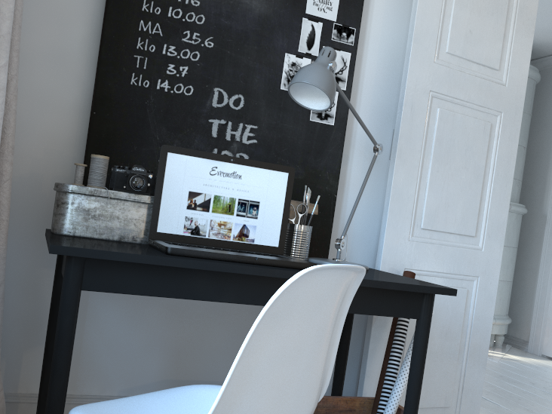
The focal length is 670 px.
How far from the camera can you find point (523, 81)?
2.90 m

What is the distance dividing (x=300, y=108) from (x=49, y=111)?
2.94 ft

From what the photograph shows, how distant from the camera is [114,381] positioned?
2.43m

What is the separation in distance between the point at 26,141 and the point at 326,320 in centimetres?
144

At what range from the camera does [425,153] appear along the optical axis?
2668 mm

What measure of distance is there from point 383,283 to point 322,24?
1.16m

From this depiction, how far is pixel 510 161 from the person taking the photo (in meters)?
2.89

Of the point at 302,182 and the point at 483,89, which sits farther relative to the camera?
the point at 483,89

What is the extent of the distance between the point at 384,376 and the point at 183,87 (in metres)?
1.29

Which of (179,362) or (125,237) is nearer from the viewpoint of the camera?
(125,237)

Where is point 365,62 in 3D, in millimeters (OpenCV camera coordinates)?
(365, -589, 2729)

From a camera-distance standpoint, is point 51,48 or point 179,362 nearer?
point 51,48

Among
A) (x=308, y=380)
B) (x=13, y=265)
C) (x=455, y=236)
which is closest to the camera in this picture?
(x=308, y=380)

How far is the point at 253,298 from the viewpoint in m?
1.84

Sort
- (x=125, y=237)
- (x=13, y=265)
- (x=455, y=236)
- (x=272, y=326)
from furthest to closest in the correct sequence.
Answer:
1. (x=455, y=236)
2. (x=13, y=265)
3. (x=125, y=237)
4. (x=272, y=326)

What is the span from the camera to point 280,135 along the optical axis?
8.38 ft

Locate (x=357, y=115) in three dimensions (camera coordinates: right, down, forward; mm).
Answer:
(290, -326, 2390)

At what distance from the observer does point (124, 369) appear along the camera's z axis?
8.01ft

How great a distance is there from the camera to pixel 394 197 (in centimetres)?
260

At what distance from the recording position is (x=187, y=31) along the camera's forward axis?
7.98ft

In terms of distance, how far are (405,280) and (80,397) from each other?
1224 millimetres

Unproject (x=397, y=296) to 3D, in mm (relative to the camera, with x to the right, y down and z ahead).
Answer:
(365, 270, 1988)

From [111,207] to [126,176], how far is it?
11 cm
